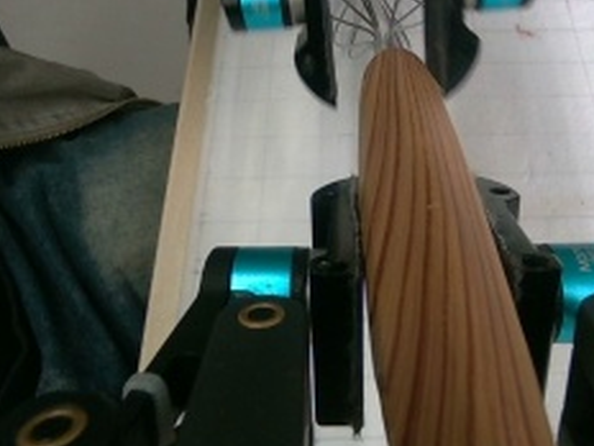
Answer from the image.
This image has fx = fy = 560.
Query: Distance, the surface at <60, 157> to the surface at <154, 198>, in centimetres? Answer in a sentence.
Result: The segment joining the surface at <60, 157> and the surface at <154, 198> has a length of 7.3 centimetres.
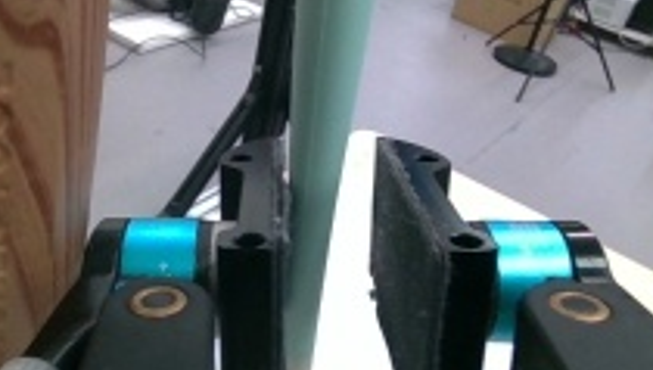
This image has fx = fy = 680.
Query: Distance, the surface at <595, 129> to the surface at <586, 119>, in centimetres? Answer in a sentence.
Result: The segment joining the surface at <595, 129> and the surface at <586, 119> has a length of 6.7 centimetres.
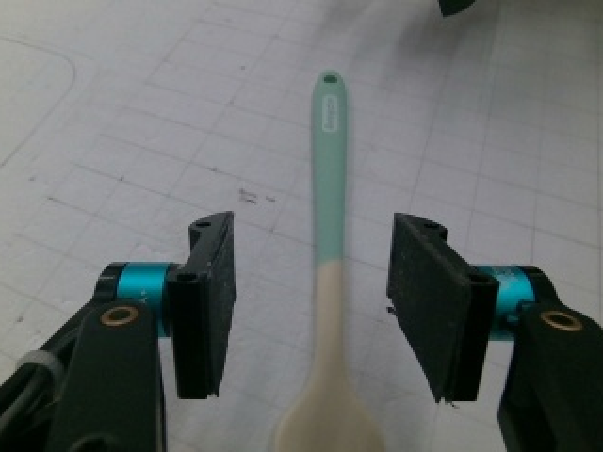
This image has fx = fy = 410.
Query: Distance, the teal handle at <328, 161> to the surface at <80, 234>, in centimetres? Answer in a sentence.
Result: The segment joining the teal handle at <328, 161> and the surface at <80, 234> has a length of 10.7 centimetres.
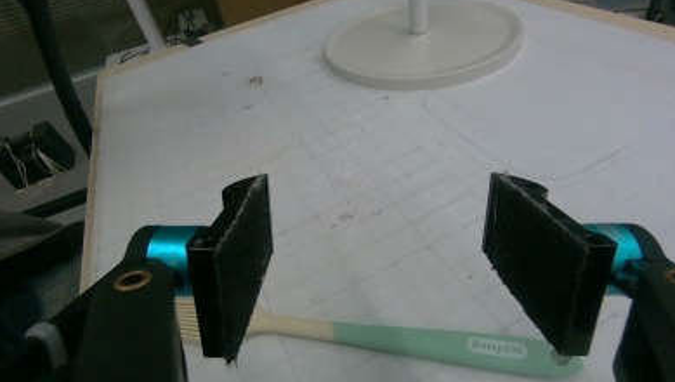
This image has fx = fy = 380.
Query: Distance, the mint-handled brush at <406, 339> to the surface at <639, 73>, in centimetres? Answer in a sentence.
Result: The segment joining the mint-handled brush at <406, 339> and the surface at <639, 73> has a length of 29.7 centimetres.
